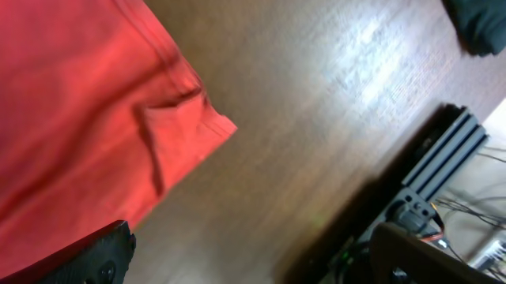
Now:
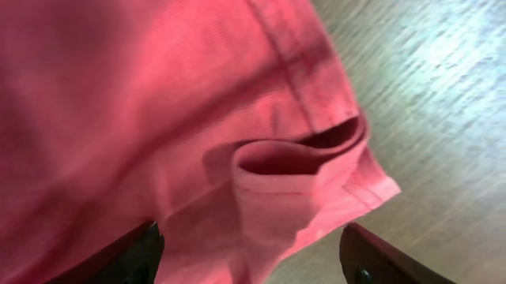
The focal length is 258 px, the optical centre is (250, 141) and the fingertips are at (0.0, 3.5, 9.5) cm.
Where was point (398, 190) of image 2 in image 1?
[235, 127]
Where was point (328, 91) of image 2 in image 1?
[182, 75]
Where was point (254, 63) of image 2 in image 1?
[150, 64]
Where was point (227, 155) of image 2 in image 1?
[142, 108]
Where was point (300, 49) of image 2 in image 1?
[169, 57]
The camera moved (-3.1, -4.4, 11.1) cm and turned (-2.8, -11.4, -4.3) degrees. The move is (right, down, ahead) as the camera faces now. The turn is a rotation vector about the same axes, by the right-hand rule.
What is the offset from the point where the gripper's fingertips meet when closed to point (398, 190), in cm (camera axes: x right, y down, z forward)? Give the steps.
In image 1: (235, 127)
Lens distortion: small
With the camera's turn undone = (235, 127) rotated by (2.8, 11.4, 4.3) degrees = (288, 115)
Disparity in x = 288 - 398 = -110 px
Pixels from centre = 288 - 250 = 38 px
Depth = (focal length * move right - pixels from centre * move ahead) / disparity = (258 * (-3.1) - 38 * 11.1) / (-110) = (-799.8 - 421.8) / (-110) = -1221.6 / (-110) = 11.1 cm
Right of the camera = (x - centre x) * depth / focal length = (398 - 250) * 11.1 / 258 = 6.4 cm
Down from the camera = (y - centre y) * depth / focal length = (190 - 141) * 11.1 / 258 = 2.1 cm
From the fingertips = (right, down, depth) - fingertips = (6.4, 2.1, 11.1) - (0.0, 3.5, 9.5) = (6.4, -1.4, 1.6) cm
Between the fingers? no
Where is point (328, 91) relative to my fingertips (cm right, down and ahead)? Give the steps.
In image 1: (182, 75)
Lens distortion: small
With the camera's turn undone = (182, 75) rotated by (2.8, 11.4, 4.3) degrees = (240, 61)
Disparity in x = 240 - 328 = -88 px
Pixels from centre = 240 - 250 = -10 px
Depth = (focal length * move right - pixels from centre * move ahead) / disparity = (258 * (-3.1) - (-10) * 11.1) / (-88) = (-799.8 - (-111)) / (-88) = -688.8 / (-88) = 7.8 cm
Right of the camera = (x - centre x) * depth / focal length = (328 - 250) * 7.8 / 258 = 2.4 cm
Down from the camera = (y - centre y) * depth / focal length = (91 - 141) * 7.8 / 258 = -1.5 cm
From the fingertips = (right, down, depth) - fingertips = (2.4, -1.5, 7.8) - (0.0, 3.5, 9.5) = (2.4, -5.0, -1.7) cm
Between the fingers? no
